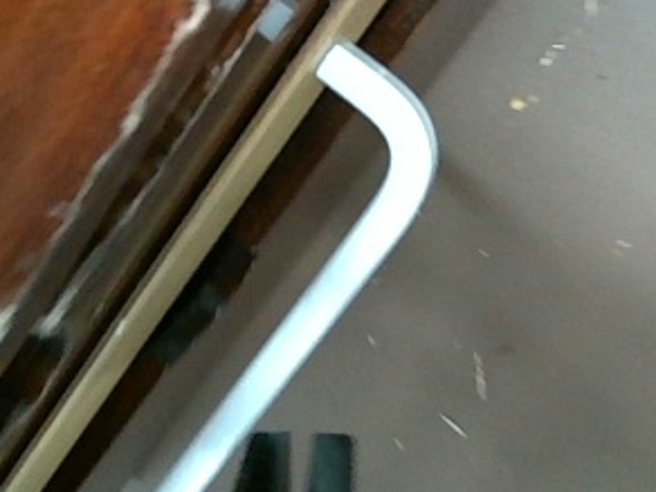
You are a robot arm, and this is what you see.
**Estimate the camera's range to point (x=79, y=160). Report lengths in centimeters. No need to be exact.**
12

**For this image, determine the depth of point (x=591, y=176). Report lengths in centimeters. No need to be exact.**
30

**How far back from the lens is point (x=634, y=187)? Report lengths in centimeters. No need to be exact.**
30

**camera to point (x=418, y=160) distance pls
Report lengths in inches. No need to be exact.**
5

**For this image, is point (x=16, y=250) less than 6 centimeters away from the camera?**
No

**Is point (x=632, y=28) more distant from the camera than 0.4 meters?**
No

